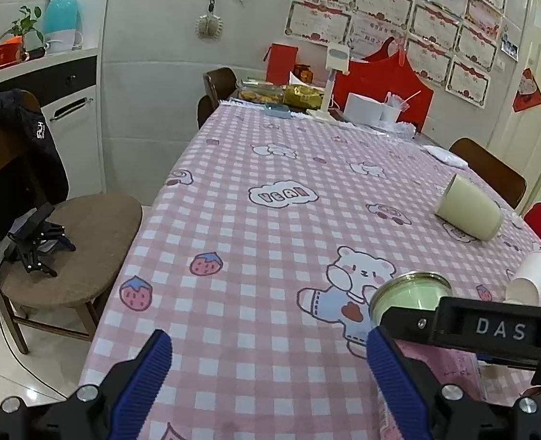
Prompt: Need to know if the spot at (90, 303) is further from the camera than the pink checked tablecloth @ (256, 230).
Response: yes

Prompt: What depth does the camera see the spot at (355, 323) at?
Response: 0.221 m

Prompt: I need to know if the spot at (435, 86) is closer than 2 m to the camera.
Response: yes

Prompt: please estimate depth for the spot at (299, 123)
Response: 0.721 m

Prompt: I need to know: is the spot at (477, 184) over 0.4 m from the camera?
Response: yes

